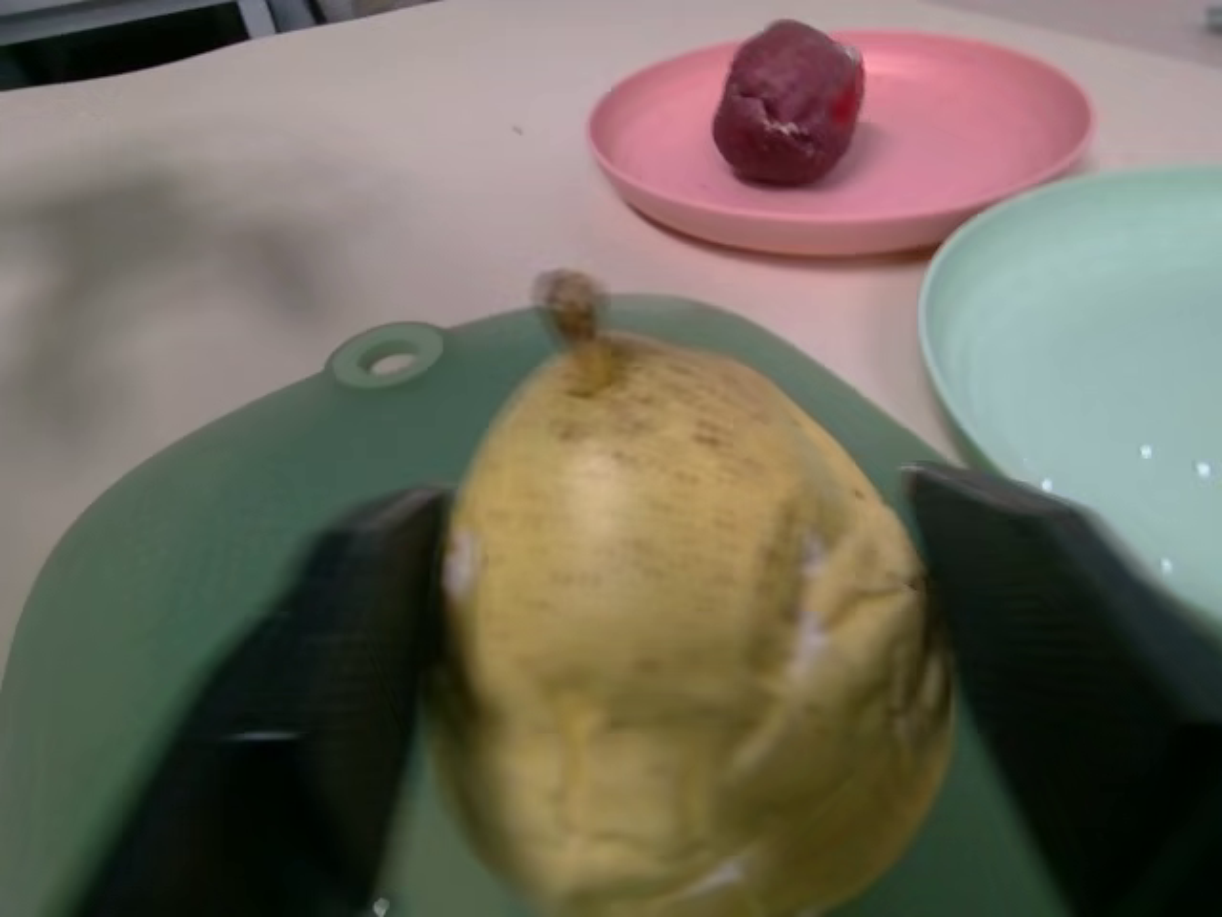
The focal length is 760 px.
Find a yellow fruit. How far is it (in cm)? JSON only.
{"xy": [688, 612], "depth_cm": 6.9}
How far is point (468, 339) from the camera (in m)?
0.241
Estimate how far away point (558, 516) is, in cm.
7.4
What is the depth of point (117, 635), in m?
0.169
